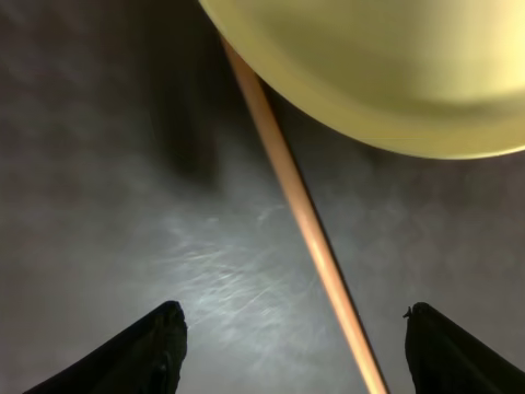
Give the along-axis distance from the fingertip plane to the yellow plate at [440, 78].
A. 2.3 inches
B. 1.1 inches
A.
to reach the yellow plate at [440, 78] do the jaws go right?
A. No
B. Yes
B.
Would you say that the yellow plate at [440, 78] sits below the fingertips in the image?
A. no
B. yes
A.
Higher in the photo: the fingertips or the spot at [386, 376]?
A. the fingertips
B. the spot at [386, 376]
A.
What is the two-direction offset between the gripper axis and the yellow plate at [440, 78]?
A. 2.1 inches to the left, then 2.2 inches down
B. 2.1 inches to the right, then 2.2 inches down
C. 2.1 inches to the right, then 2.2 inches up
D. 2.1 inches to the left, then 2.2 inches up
C.
